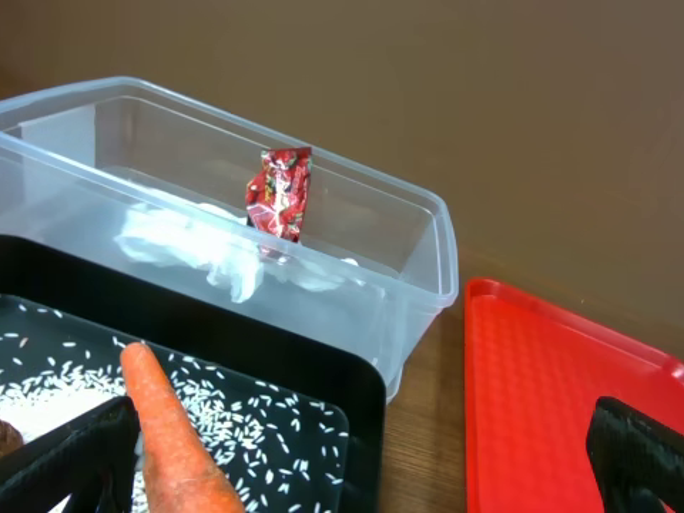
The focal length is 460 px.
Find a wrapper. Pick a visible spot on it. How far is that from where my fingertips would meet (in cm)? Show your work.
Where the fingertips would meet: pixel (363, 421), depth ≈ 9.5 cm
Wrapper: pixel (280, 193), depth ≈ 41.1 cm
Ahead = object depth − fingertip depth = 41.1 − 9.5 = 31.6 cm
Right of the fingertips ≈ -7.7 cm
Down from the fingertips ≈ -9.1 cm
Total distance = √(ahead² + right² + down²) = √(31.6² + (-7.7)² + (-9.1)²) = 33.8 cm
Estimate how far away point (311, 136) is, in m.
0.588
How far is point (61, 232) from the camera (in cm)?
30.5
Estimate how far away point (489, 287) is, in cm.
52.6
